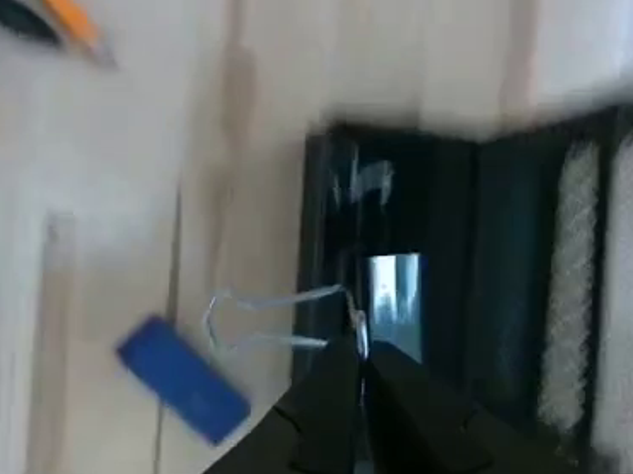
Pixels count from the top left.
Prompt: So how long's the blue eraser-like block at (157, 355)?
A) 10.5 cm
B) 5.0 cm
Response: B

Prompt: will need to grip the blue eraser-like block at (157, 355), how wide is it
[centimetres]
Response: 2.0 cm

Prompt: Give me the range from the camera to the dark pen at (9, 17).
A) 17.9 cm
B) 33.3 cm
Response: A

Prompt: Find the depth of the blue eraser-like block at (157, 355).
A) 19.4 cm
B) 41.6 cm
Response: A

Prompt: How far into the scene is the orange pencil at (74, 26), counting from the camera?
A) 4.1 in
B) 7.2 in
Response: B

